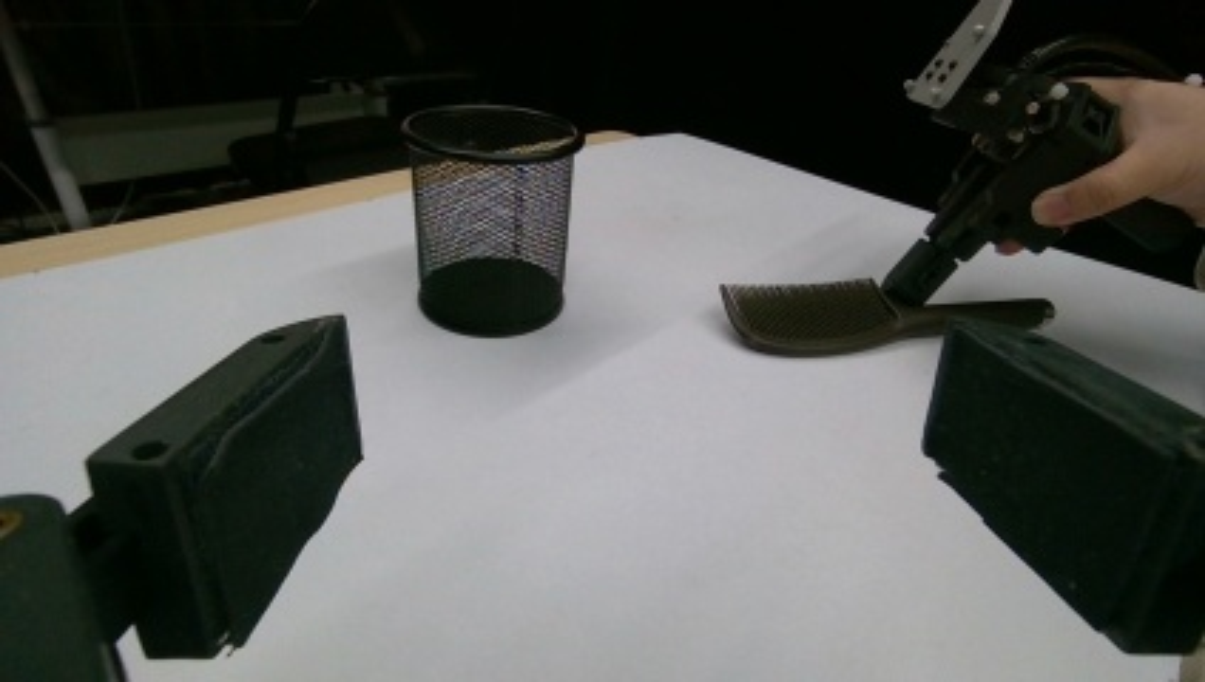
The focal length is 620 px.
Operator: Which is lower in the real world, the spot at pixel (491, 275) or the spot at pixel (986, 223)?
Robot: Of the spot at pixel (491, 275) and the spot at pixel (986, 223), the spot at pixel (491, 275) is lower.
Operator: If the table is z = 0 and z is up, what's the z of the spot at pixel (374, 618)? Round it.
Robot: The spot at pixel (374, 618) is 0 centimeters above the table.
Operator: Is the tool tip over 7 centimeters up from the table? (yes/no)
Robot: Yes
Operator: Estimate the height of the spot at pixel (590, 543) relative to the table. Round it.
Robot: The spot at pixel (590, 543) is 0 centimeters above the table.
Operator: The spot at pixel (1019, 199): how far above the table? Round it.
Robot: Measured up from the table, the spot at pixel (1019, 199) is at 9 centimeters.
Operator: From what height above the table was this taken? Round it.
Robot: The lens's height over the table is 18 centimeters.
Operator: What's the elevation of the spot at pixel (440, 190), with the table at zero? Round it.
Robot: Relative to the table, the height of the spot at pixel (440, 190) is 8 centimeters.
